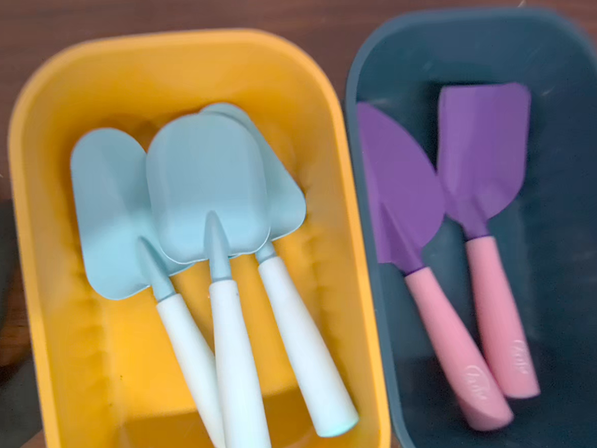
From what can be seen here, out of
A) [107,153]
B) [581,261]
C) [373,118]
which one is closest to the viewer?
[107,153]

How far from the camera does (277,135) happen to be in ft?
0.796

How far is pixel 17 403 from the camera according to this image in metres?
0.169

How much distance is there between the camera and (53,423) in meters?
0.135

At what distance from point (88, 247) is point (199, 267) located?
69mm

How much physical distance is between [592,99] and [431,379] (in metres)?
0.200

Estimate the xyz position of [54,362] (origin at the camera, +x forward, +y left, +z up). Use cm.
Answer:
(14.2, 11.6, -6.1)

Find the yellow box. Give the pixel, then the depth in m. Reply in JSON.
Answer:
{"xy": [98, 82], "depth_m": 0.175}

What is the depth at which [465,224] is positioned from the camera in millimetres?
268

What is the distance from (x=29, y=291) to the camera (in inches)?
5.47

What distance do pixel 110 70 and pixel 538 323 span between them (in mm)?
331

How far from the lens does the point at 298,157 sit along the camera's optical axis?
9.39 inches

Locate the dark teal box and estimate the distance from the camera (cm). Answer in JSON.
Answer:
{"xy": [584, 260], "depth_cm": 26.4}

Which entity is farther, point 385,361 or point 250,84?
point 250,84

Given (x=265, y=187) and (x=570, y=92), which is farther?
(x=570, y=92)

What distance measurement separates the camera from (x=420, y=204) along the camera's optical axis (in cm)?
24.8

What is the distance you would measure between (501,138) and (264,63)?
17.5 centimetres

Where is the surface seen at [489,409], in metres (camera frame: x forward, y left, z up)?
(0.229, -0.120, -0.112)

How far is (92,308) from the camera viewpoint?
18.9 cm
